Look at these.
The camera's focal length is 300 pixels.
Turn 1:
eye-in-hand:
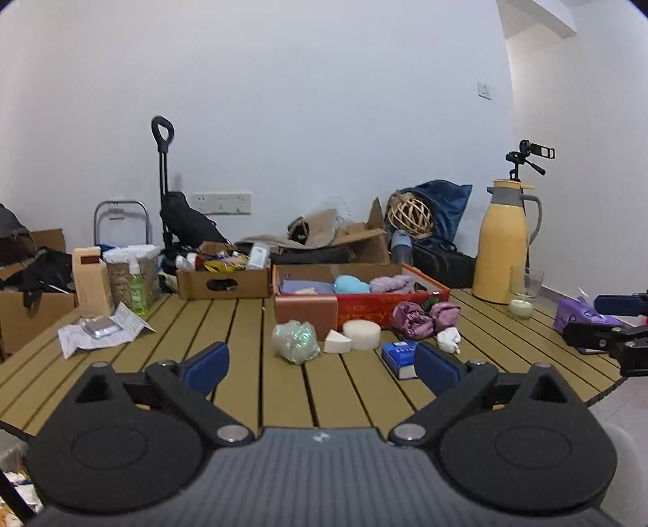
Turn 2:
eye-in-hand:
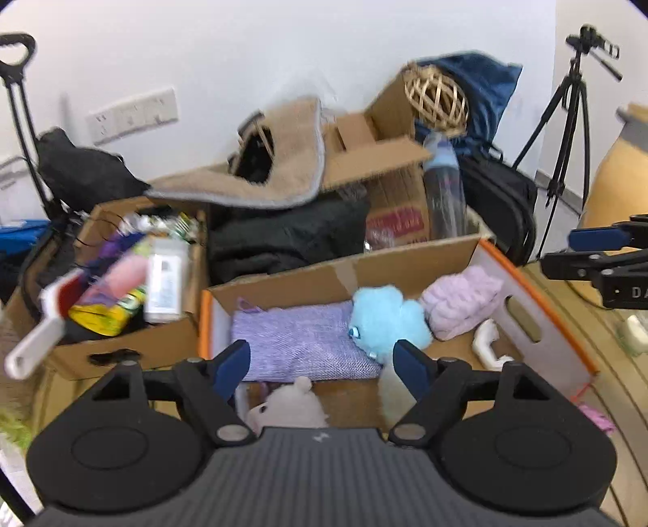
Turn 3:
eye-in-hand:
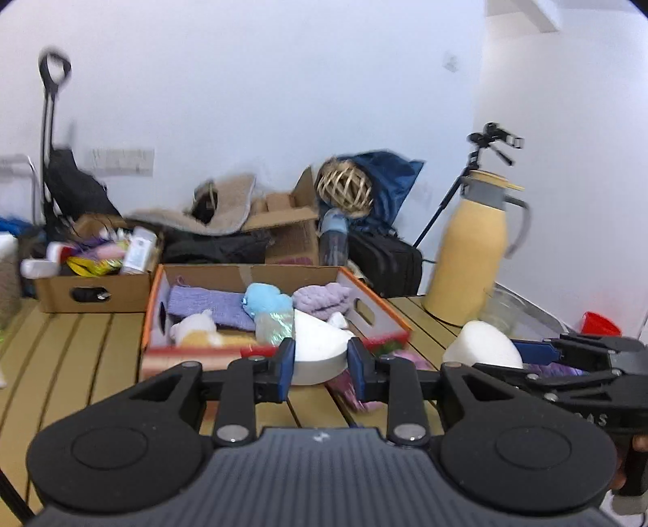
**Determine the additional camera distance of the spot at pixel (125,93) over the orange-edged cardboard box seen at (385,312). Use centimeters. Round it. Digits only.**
25

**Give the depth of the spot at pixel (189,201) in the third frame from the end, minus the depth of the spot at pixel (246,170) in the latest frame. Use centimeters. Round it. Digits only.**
20

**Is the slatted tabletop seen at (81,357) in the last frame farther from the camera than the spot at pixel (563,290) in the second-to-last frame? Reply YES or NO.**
NO

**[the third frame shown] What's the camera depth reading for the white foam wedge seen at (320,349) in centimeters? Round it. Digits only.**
15

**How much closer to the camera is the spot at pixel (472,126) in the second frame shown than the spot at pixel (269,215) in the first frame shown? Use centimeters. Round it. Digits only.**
57

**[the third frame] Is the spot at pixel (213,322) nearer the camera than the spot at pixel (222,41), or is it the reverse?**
spot at pixel (213,322)

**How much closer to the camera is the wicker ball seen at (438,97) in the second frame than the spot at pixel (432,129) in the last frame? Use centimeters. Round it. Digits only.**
57

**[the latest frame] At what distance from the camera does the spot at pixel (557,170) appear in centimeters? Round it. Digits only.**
123

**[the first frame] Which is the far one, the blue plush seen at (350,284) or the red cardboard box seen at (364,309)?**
blue plush

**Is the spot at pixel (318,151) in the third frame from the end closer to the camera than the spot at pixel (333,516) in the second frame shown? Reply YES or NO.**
NO

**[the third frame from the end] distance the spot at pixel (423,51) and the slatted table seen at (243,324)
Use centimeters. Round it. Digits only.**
146

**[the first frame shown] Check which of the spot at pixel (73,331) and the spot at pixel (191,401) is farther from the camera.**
spot at pixel (73,331)

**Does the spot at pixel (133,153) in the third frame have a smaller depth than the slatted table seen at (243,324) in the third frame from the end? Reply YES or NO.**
NO

